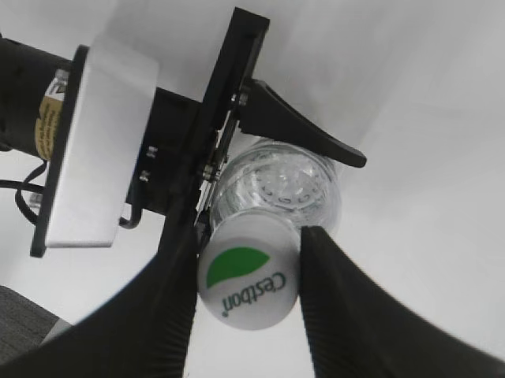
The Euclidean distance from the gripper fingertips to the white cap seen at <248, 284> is 1.5 centimetres.
